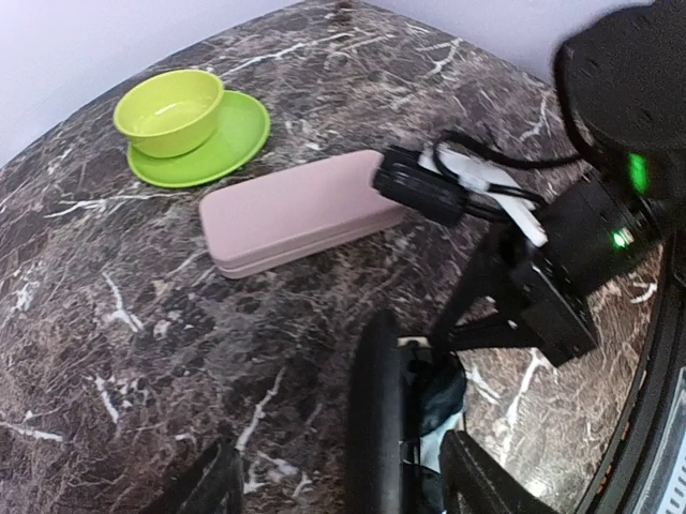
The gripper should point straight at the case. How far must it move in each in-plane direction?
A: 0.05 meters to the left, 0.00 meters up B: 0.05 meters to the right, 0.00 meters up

A

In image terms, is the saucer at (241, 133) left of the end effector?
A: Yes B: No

A

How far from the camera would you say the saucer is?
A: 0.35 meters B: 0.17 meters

A

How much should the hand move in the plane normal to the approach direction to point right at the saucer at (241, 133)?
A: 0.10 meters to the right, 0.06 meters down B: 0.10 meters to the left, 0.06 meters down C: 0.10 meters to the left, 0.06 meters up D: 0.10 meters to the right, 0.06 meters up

C

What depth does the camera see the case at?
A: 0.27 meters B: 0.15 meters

A

